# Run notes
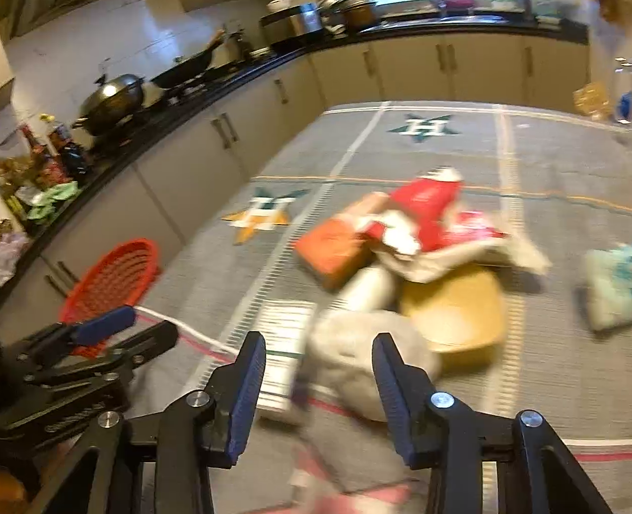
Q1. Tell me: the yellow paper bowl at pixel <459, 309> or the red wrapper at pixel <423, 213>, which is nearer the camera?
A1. the yellow paper bowl

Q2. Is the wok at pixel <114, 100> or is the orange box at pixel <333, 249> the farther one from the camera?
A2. the wok

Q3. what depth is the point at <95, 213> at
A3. 0.722 meters

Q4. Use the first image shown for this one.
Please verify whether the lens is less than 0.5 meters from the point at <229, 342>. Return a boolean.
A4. true

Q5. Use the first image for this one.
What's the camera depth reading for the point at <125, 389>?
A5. 0.123 meters

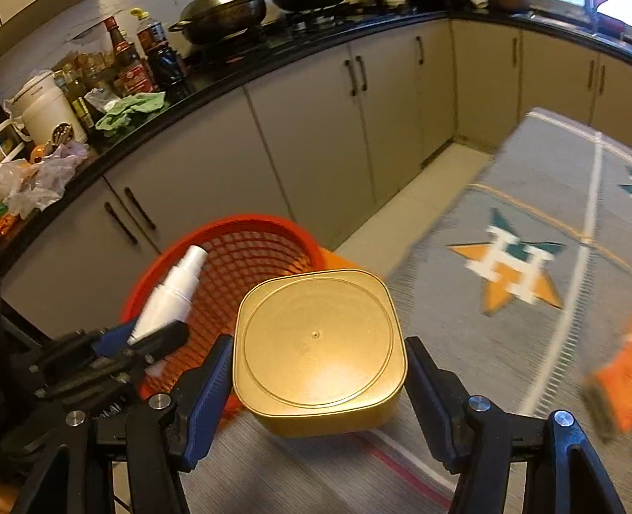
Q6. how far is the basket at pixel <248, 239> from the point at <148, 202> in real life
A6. 0.453 meters

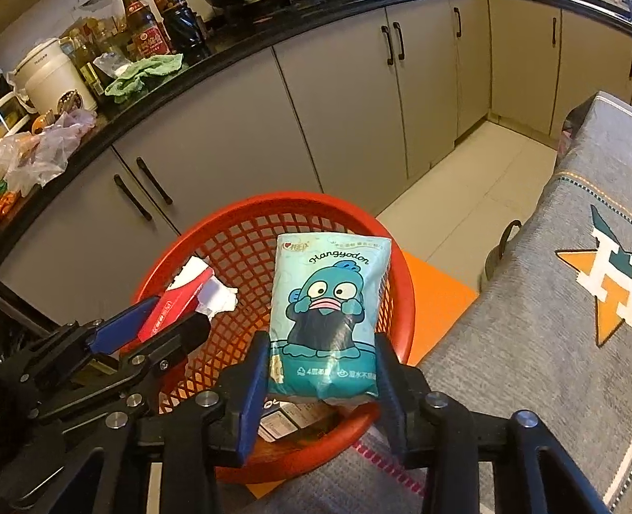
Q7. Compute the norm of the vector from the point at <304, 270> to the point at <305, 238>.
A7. 0.018 meters

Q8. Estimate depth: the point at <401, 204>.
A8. 1.181 meters

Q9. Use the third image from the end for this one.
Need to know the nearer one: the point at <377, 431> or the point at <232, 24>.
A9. the point at <377, 431>

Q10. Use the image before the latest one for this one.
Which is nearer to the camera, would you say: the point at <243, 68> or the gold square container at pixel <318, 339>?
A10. the gold square container at pixel <318, 339>

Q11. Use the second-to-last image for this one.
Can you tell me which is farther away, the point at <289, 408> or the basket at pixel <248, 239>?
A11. the basket at pixel <248, 239>

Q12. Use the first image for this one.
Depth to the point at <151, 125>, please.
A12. 0.905 meters

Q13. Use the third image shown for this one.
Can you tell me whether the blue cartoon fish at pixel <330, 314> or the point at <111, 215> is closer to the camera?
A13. the blue cartoon fish at pixel <330, 314>

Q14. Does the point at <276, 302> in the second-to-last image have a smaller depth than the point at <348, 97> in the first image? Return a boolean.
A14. true

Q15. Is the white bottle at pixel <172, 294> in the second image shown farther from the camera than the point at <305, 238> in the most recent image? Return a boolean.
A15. true

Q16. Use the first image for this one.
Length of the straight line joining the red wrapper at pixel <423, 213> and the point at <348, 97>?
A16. 1.578 meters

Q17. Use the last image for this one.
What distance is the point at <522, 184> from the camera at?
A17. 1.088 meters

